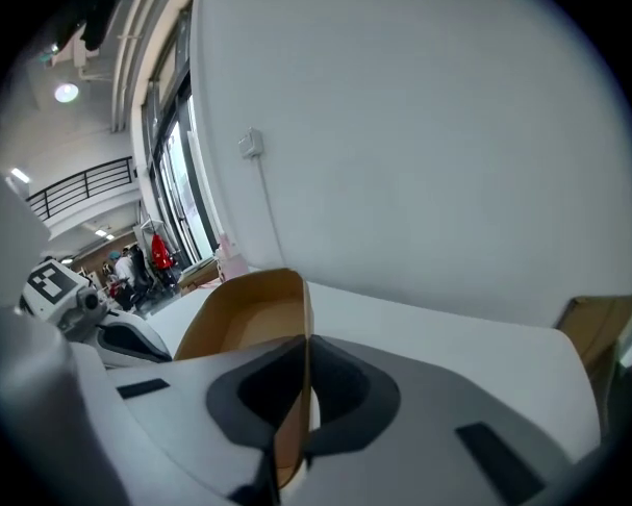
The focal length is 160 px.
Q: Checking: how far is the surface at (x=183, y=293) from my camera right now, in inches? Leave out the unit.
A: 28.6
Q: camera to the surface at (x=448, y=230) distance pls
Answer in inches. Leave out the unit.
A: 12.3
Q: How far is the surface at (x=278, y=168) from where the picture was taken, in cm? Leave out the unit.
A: 48.5
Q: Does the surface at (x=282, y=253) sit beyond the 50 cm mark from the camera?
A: Yep.
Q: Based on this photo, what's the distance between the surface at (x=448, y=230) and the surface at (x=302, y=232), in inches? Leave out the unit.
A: 16.9
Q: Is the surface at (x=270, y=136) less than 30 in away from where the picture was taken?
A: Yep.
